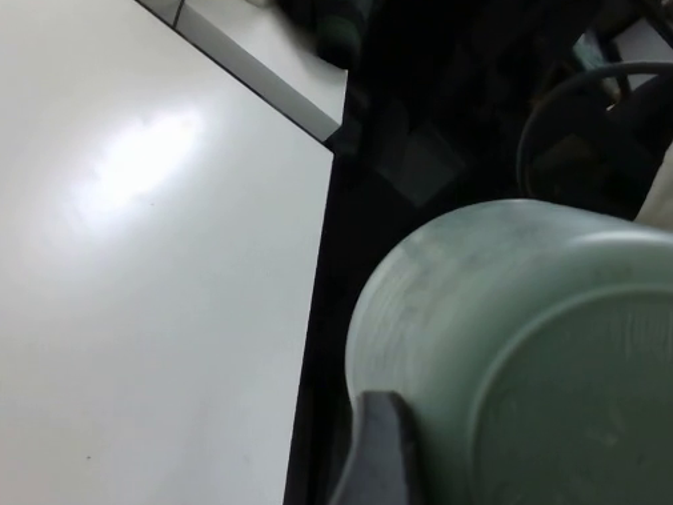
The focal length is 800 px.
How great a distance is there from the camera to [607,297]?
0.109 metres

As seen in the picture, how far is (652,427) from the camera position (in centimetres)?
10.9

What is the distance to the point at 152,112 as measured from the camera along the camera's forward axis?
79.1 centimetres

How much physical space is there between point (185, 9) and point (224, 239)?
31.1 centimetres

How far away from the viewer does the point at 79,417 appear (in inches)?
21.31

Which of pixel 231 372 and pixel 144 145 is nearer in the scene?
pixel 231 372

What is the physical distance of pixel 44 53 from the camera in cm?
72.8

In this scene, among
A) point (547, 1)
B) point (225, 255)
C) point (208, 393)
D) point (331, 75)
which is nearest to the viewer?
point (208, 393)

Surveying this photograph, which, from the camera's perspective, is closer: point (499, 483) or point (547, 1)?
point (499, 483)

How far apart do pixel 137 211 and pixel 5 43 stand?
18.8cm

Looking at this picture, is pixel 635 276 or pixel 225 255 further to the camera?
pixel 225 255

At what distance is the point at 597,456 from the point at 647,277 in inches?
0.98

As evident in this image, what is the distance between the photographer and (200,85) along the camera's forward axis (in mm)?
879

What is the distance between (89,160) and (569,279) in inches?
25.03

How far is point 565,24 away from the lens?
4.507 ft

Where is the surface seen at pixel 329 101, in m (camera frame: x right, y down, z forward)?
(-0.009, -0.191, 1.020)

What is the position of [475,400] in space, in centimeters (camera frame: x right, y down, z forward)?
(1.8, 1.9, 10.4)

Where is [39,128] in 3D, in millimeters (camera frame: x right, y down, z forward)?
(-250, -104, 670)

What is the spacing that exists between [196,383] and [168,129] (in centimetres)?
28.2

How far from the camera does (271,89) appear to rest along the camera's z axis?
971 millimetres

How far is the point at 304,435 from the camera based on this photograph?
2.276ft

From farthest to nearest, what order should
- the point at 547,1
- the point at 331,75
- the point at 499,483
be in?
the point at 547,1 → the point at 331,75 → the point at 499,483

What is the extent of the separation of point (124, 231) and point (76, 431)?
194 mm
